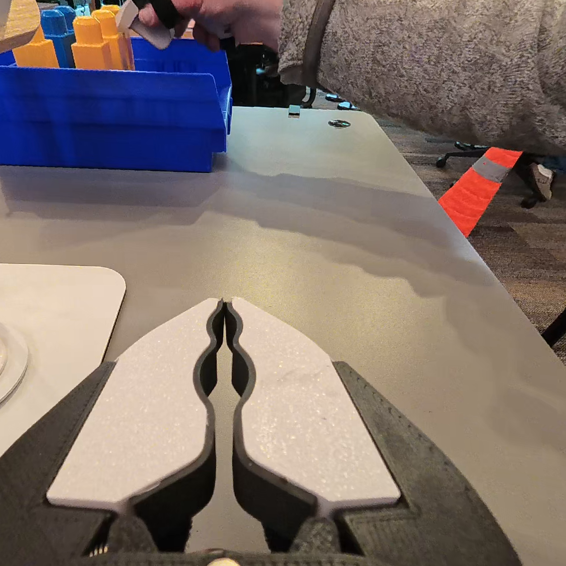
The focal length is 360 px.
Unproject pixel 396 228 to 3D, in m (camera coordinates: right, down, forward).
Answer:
(0.104, -0.048, 0.392)

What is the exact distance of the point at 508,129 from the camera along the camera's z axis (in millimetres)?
400

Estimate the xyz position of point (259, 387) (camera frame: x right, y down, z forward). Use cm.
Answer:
(-0.6, 2.6, 8.4)

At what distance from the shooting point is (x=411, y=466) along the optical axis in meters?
0.069

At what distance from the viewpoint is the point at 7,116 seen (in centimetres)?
37.8

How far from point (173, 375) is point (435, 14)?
41.4cm

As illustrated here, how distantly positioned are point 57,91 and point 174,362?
40.6 cm

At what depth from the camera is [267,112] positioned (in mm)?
670

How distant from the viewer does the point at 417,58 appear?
1.264 ft

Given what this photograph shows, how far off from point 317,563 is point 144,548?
0.026 m

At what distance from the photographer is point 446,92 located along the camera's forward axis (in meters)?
0.391

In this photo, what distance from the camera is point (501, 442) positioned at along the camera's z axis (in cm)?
21.1

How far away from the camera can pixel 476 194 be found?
157.3cm

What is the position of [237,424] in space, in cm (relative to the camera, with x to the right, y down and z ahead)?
(-1.0, 3.1, 7.3)

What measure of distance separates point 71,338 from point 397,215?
336 millimetres

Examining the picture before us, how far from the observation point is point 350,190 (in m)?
0.453

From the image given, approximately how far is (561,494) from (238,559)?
215 mm
